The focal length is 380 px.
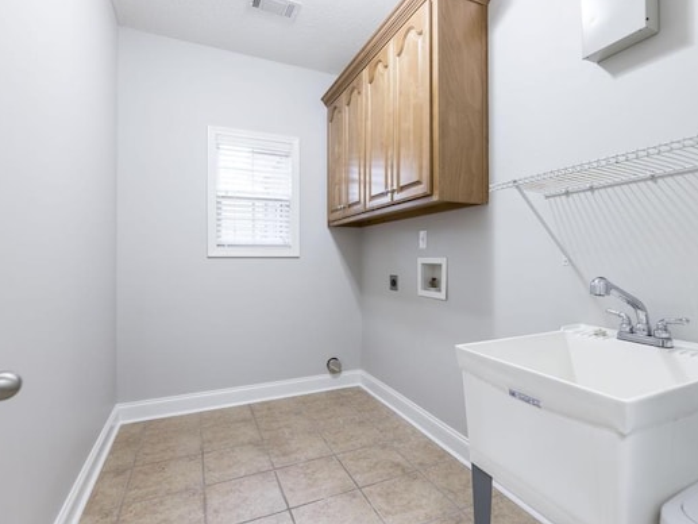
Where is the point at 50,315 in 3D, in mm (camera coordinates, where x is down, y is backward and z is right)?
(194, -1489, -1092)

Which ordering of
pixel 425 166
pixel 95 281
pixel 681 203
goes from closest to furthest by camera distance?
pixel 681 203 → pixel 425 166 → pixel 95 281

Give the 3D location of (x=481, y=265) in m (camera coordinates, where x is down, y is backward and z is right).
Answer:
(0.02, -1.95, 0.69)

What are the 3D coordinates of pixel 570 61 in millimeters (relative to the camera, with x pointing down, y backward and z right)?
(-814, -1474, 902)

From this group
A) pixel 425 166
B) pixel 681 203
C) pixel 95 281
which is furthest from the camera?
pixel 95 281

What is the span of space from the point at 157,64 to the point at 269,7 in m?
0.96

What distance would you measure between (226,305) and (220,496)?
1.40 metres

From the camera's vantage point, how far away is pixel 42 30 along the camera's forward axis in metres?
1.38

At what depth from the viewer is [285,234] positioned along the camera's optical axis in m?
3.19

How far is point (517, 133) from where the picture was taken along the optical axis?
5.63 feet

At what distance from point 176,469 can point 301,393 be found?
1.19 m

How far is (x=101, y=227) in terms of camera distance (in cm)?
232

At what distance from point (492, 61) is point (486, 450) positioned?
1.74 m

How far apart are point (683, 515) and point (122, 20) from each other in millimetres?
3634

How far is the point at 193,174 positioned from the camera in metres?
2.91

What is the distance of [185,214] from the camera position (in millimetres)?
2900

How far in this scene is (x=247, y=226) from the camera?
122 inches

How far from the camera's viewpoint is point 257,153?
309 cm

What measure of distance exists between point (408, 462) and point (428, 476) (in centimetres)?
16

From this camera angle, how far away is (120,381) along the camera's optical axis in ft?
9.15

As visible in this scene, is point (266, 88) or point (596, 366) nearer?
point (596, 366)

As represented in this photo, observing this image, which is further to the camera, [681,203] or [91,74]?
[91,74]

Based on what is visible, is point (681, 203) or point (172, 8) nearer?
point (681, 203)
